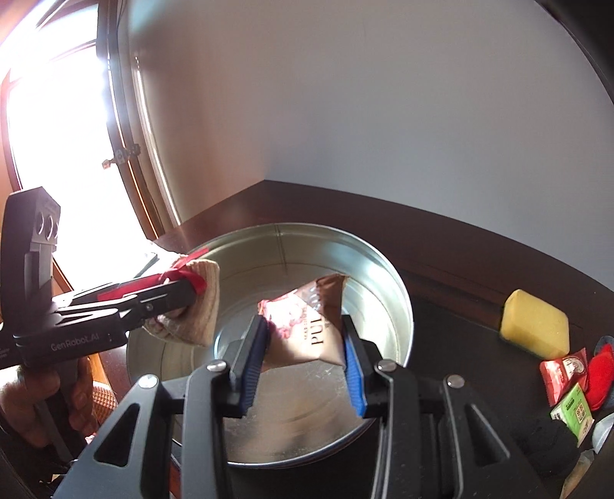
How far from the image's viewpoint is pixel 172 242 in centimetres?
46.5

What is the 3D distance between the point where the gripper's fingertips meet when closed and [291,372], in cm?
9.8

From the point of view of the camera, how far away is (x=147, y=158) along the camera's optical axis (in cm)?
96.6

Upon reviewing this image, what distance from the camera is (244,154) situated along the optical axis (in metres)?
0.649

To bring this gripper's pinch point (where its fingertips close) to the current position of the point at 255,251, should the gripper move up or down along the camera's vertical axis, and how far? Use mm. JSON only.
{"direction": "up", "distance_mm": 47}

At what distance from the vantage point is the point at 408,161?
38.5 cm

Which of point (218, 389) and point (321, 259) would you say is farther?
point (321, 259)

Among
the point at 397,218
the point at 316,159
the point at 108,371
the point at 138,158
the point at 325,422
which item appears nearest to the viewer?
the point at 325,422

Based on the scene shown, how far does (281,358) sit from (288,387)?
110 mm

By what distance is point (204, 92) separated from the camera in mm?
591

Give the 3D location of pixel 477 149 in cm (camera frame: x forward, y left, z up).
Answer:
(28.3, -30.7, 18.9)

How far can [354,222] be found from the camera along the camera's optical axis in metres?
0.432

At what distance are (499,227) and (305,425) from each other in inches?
17.79

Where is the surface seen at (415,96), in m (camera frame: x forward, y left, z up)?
(0.302, -0.205, 0.284)

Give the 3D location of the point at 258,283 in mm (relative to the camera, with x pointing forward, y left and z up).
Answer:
(287, 48, -29)

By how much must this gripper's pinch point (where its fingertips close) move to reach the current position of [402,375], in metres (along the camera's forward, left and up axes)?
(-0.062, -0.034, -0.002)

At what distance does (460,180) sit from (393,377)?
41.9 centimetres

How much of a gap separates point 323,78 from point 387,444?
53.6 centimetres

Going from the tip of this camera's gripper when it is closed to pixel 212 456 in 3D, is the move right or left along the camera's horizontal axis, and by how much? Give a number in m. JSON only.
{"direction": "left", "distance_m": 0.021}

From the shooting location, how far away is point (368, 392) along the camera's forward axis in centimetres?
6.7

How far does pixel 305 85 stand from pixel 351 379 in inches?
21.10

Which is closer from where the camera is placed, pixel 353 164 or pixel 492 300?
pixel 492 300

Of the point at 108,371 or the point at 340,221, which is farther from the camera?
the point at 340,221

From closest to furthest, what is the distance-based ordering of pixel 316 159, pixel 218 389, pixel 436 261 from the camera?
pixel 218 389, pixel 436 261, pixel 316 159

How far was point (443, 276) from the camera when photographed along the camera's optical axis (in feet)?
0.963

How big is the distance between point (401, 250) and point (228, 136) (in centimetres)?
60.4

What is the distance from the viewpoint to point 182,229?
0.509 meters
